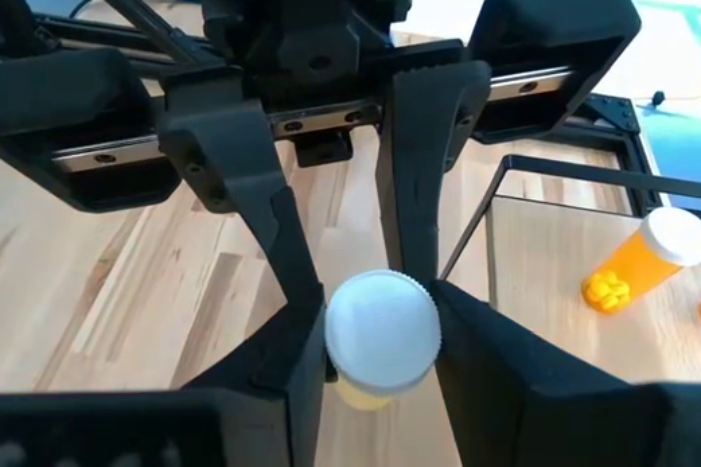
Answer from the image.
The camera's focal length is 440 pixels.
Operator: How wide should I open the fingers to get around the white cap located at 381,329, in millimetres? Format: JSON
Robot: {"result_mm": 24}
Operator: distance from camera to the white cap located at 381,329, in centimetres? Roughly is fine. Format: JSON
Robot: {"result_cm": 9}
